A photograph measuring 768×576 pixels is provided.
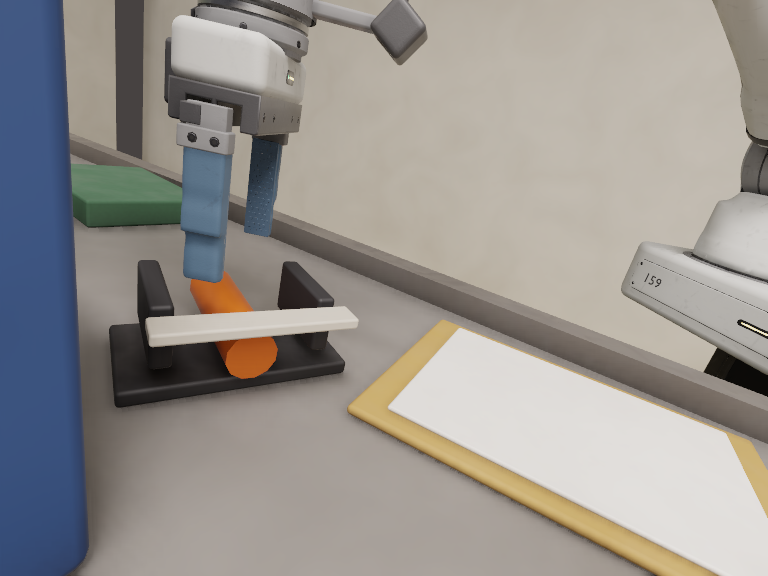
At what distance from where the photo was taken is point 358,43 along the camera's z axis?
108.40 inches

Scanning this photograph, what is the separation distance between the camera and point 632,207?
2187mm

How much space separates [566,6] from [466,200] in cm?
108.5

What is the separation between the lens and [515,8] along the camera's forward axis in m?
2.263

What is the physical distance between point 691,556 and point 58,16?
35.7 cm

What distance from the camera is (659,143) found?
2.075m

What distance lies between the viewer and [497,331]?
49.9 cm

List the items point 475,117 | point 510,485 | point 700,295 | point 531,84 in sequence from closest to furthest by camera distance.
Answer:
point 510,485 < point 700,295 < point 531,84 < point 475,117

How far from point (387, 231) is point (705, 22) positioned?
1.930m

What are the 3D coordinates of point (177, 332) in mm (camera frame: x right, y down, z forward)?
(-113, 24, 233)

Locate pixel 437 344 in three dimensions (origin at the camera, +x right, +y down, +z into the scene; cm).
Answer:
(5.3, 5.6, 41.7)

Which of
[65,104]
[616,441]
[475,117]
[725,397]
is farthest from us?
[475,117]

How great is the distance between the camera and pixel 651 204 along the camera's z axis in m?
2.143

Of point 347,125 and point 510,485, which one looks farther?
point 347,125

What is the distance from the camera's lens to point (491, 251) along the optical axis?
102.49 inches

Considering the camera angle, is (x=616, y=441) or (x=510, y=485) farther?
(x=616, y=441)

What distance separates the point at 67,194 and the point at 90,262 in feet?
1.251

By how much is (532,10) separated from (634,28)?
0.511 meters

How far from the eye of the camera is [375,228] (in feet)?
9.782

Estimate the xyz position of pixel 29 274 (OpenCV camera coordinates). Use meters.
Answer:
(-0.100, -0.004, 0.119)

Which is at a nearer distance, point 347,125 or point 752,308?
point 752,308

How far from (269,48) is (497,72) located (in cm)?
251.9

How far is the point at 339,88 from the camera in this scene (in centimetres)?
289.2
